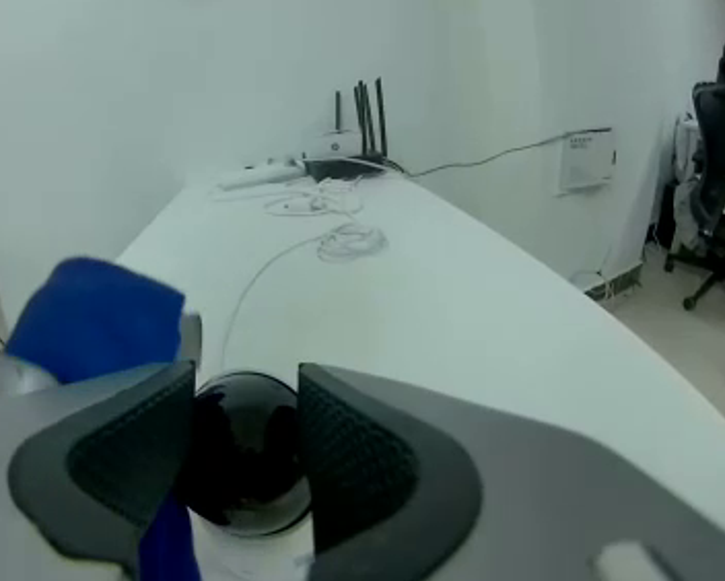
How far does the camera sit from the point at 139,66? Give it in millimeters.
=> 575 millimeters.
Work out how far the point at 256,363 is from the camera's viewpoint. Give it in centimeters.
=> 27.2 centimeters.
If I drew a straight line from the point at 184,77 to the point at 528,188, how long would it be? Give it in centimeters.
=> 112.3 centimeters.
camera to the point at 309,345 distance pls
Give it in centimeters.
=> 29.4 centimeters.
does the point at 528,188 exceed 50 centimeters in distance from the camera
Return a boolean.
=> True
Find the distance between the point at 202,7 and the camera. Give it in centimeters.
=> 55.5 centimeters.
